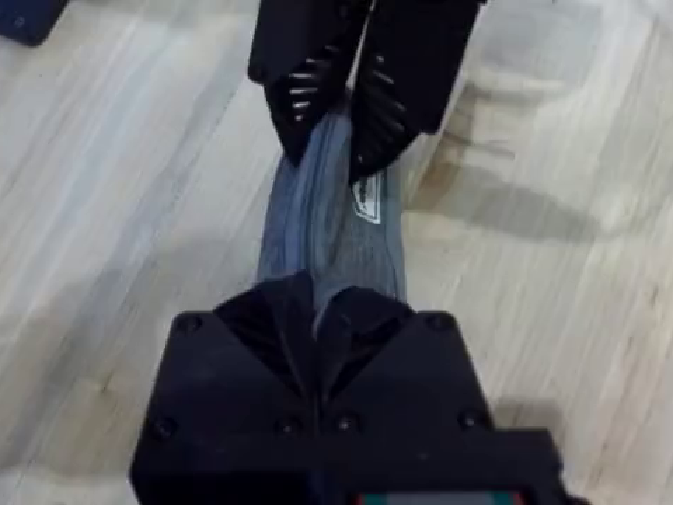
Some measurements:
- Estimate the camera's range to the spot at pixel [145, 192]. Measure in inches. Reply in plain English.
- Looks like 13.0 inches.
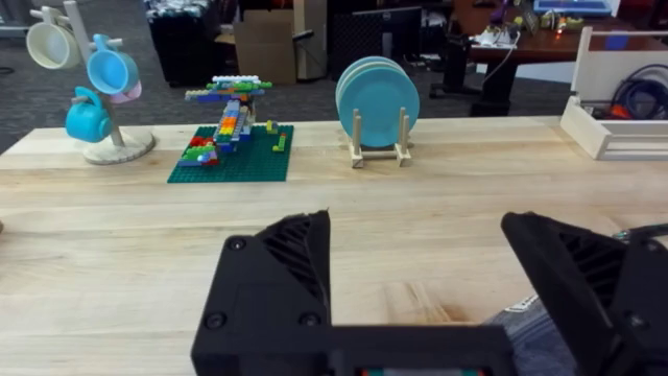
- Estimate the camera's range to the spot at pixel [476, 109]. Measure in inches. Reply in plain English.
- Looks like 63.4 inches.
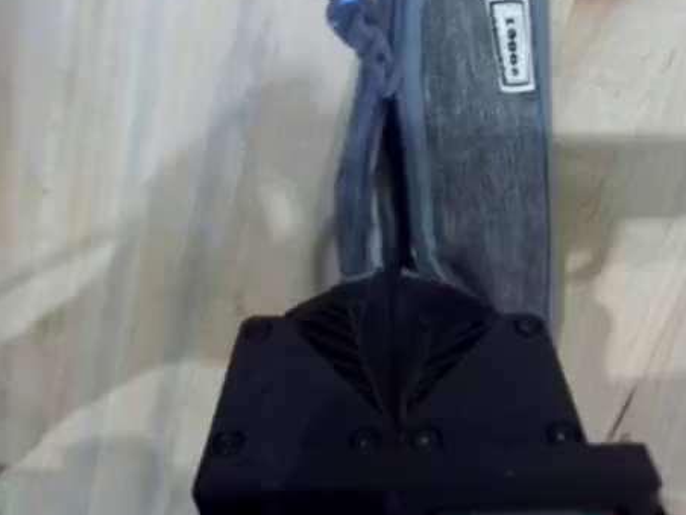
- Estimate the camera's range to the spot at pixel [243, 245]. Measure in inches. Reply in plain English.
- Looks like 12.3 inches.
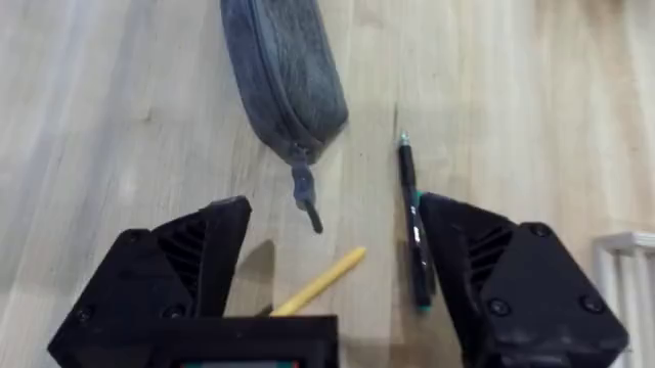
- Estimate the camera's range to the spot at pixel [490, 105]. Measure in inches. Reply in plain English.
- Looks like 13.3 inches.
